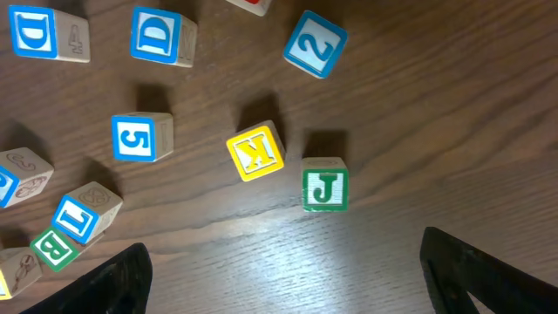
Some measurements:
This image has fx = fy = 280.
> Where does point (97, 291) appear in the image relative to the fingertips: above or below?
Below.
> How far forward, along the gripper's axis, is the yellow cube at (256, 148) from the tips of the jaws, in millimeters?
About 97 mm.
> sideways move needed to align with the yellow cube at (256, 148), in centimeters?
Left: 1.3 cm.
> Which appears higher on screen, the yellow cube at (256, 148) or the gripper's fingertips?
The yellow cube at (256, 148).
